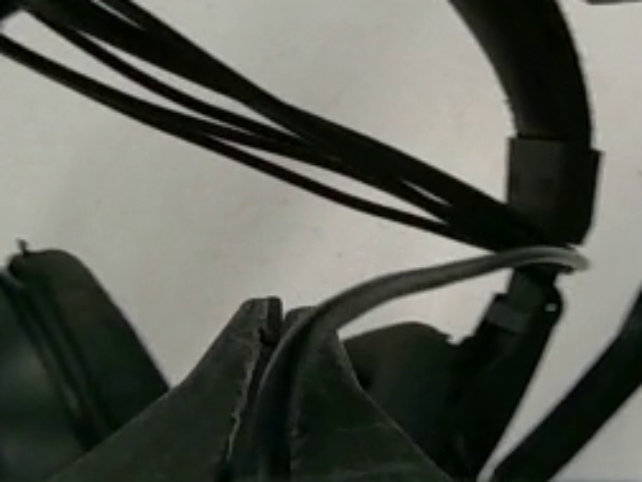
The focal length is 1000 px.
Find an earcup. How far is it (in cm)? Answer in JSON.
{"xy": [100, 365], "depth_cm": 19.5}
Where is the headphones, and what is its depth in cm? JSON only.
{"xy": [31, 365], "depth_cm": 19.2}
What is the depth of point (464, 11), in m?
0.242
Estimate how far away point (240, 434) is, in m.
0.094
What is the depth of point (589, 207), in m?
0.248
